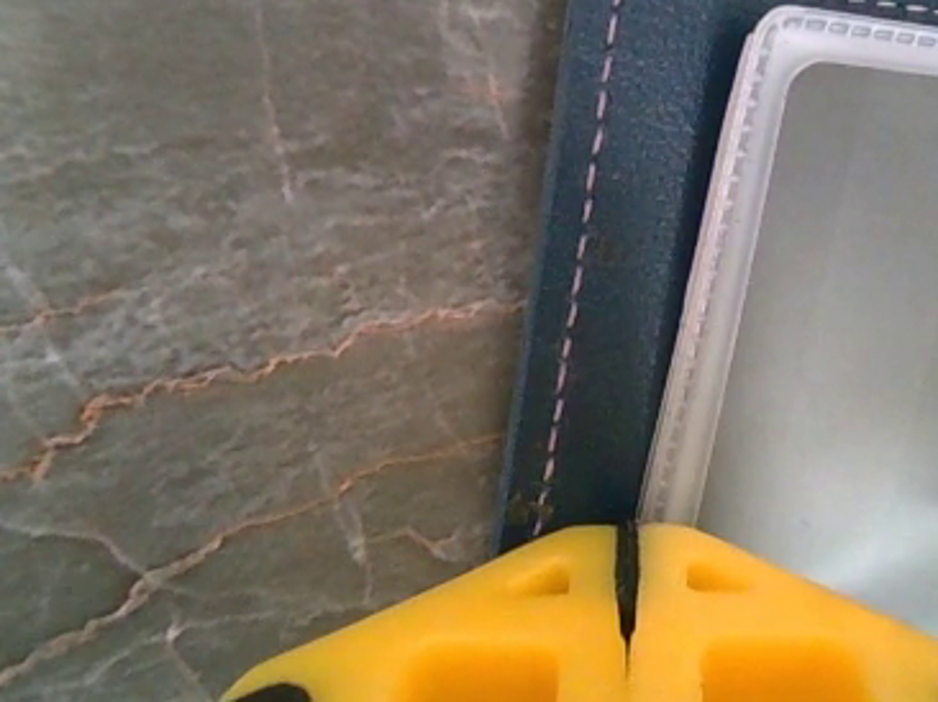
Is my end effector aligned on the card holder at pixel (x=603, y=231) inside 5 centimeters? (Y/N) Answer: Y.
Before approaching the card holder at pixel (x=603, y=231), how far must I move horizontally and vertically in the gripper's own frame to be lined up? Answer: Left by 0.2 centimeters, up by 3.2 centimeters.
